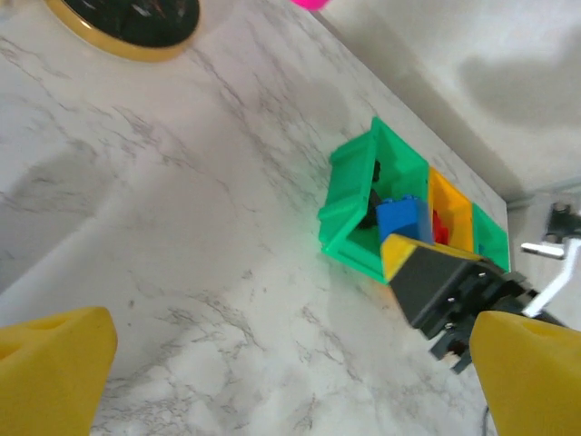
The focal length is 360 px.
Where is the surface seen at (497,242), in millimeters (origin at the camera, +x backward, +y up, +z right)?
(-613, -46, 361)

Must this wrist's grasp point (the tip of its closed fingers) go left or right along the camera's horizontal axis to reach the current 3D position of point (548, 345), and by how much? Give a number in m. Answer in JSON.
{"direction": "right", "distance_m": 0.053}

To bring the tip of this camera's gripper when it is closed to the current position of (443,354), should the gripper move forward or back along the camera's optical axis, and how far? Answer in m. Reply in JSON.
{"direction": "forward", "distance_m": 0.135}

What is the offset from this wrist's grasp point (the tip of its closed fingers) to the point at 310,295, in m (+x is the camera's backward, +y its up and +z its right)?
(-0.319, -0.062, 0.023)

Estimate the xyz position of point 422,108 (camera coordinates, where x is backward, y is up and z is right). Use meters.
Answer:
(-0.694, 0.212, 0.262)

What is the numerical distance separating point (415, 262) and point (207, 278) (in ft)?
0.64

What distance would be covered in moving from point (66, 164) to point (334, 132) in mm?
346

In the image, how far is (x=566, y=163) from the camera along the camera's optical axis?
753 mm

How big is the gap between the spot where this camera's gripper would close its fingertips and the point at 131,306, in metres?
0.24

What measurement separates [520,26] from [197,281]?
57.8 cm

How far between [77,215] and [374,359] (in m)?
0.38

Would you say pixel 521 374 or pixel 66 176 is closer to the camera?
pixel 521 374

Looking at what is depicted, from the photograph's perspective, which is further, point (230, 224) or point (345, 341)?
point (345, 341)

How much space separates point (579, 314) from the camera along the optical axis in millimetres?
697

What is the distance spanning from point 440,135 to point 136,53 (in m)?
0.61

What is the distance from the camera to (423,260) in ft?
0.79

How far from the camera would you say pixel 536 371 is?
0.244 ft

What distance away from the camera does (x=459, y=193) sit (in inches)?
21.29

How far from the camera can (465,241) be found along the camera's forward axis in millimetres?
535

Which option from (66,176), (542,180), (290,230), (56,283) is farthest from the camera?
(542,180)

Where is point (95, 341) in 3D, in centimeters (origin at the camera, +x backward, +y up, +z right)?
(-8.5, -3.0, -4.7)

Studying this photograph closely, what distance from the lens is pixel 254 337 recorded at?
35.7cm

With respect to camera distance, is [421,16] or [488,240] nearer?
[421,16]

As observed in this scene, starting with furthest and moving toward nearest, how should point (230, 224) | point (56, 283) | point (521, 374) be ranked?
point (230, 224) → point (56, 283) → point (521, 374)

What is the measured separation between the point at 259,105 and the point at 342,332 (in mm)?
296

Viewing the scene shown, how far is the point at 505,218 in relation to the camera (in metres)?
0.84

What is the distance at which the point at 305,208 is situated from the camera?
1.455 ft
